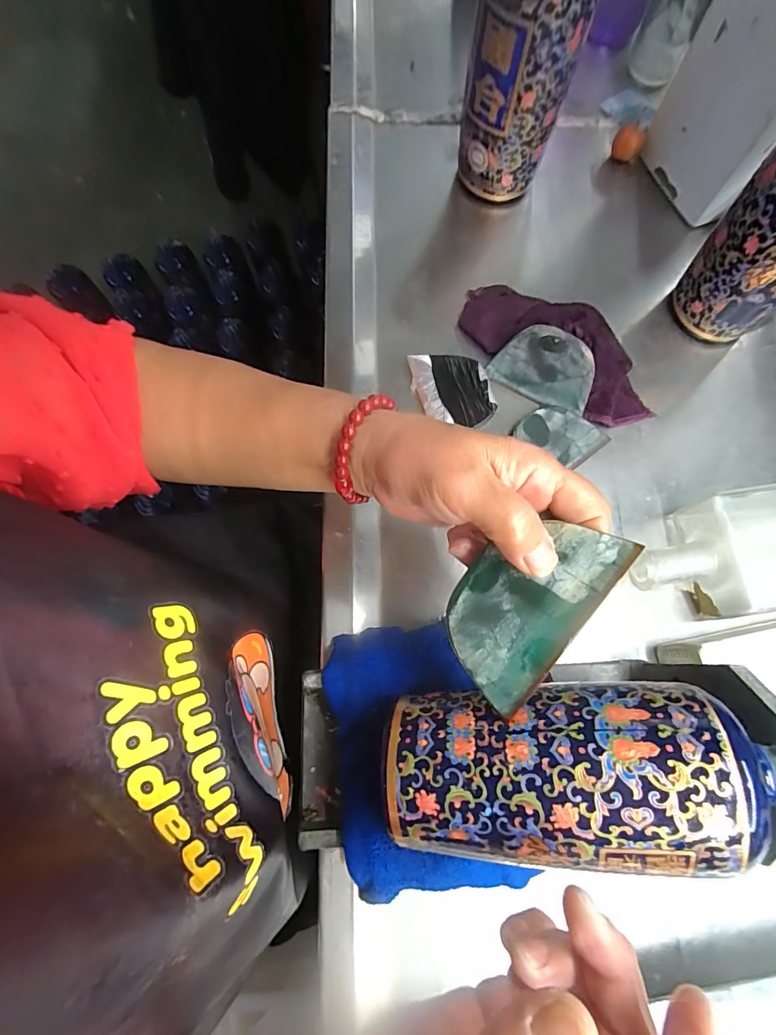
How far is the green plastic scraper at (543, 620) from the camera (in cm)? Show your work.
Edges: (630, 540), (496, 712)
Real span ≈ 10.4 cm
Apparent span = √((630 - 496)² + (712 - 540)²) = 218 px
Focal length ≈ 440 px
Depth = focal length · real span / apparent span = 440 · 10.4 / 218 = 21.0 cm
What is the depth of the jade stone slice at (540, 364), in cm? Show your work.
Edges: (490, 360), (585, 408)
Real span ≈ 8.9 cm
Apparent span = √((585 - 490)² + (408 - 360)²) = 106 px
Depth = focal length · real span / apparent span = 440 · 8.9 / 106 = 36.9 cm
